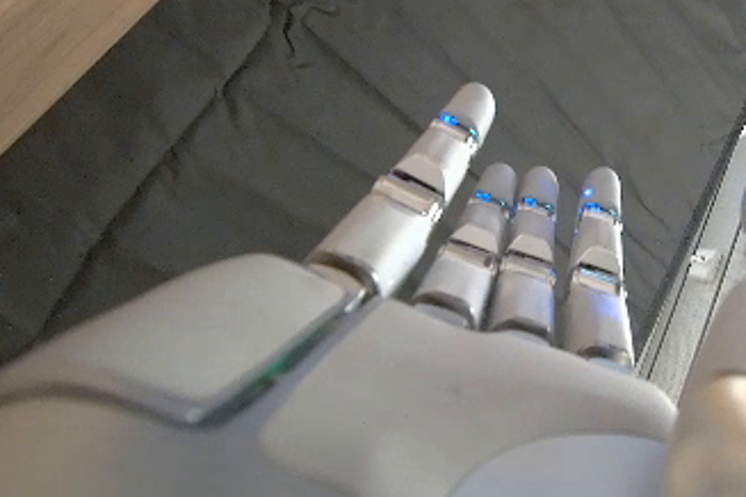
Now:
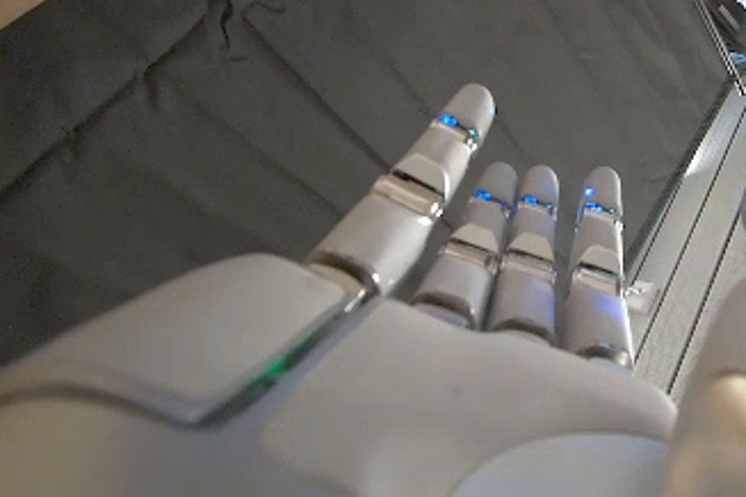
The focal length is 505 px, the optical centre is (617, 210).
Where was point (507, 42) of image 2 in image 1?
[552, 17]
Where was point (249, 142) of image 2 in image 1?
[322, 145]
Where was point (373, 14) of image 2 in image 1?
[421, 6]
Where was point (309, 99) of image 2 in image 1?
[371, 97]
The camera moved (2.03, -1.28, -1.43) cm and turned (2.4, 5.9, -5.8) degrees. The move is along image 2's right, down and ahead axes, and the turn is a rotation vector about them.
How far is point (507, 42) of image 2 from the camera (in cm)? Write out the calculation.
In image 1: (552, 17)
Lens distortion: small, but non-square pixels can throw off triangulation
Depth ≈ 88.5 cm
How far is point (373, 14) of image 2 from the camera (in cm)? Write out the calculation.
In image 1: (421, 6)
Lens distortion: small, but non-square pixels can throw off triangulation
Depth ≈ 71.8 cm
